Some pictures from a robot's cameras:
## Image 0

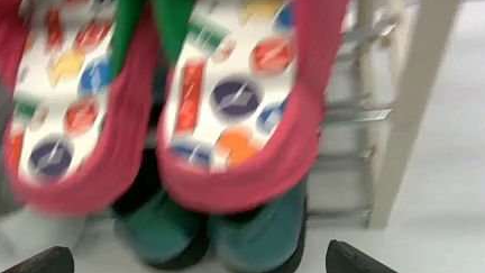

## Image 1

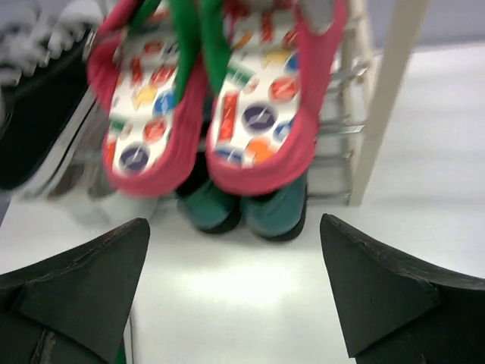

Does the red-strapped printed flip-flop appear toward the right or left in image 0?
Left
